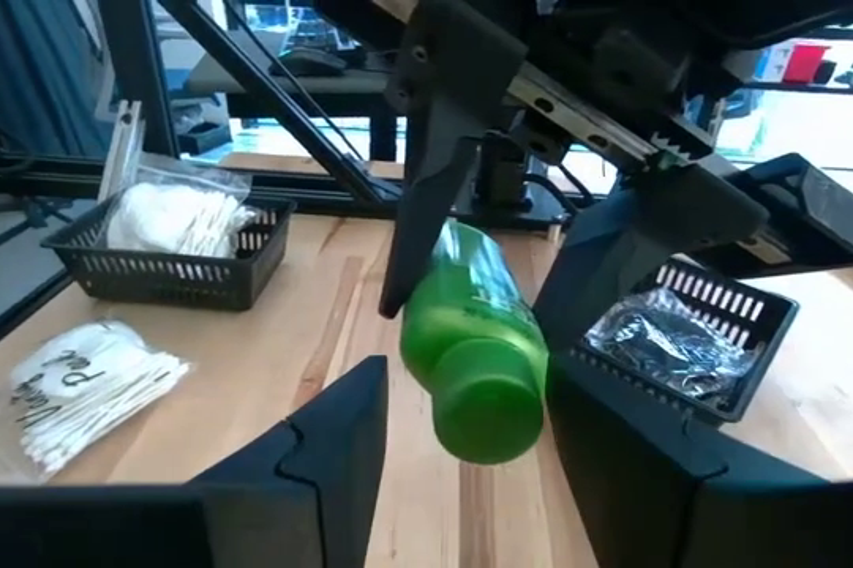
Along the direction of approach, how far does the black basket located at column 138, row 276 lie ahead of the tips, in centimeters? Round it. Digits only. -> 25
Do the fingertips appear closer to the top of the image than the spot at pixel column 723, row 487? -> yes
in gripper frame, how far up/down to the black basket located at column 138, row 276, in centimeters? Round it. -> 7 down
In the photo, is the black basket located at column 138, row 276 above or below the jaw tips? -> above
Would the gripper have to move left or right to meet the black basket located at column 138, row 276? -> left
